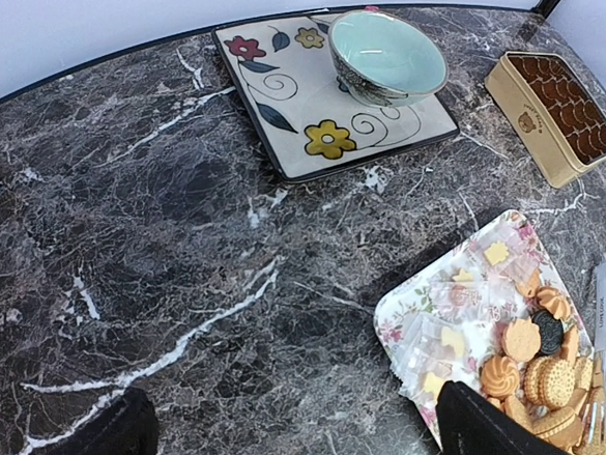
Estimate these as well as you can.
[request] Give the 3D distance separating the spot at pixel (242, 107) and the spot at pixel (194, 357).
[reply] 228 mm.
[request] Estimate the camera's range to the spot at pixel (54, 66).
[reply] 311 mm.
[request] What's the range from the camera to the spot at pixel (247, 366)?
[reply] 242 mm.
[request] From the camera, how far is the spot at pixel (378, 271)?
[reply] 289 mm.
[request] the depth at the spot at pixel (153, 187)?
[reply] 278 mm.
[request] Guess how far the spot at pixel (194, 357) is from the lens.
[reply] 237 mm.
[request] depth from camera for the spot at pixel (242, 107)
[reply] 326 mm.
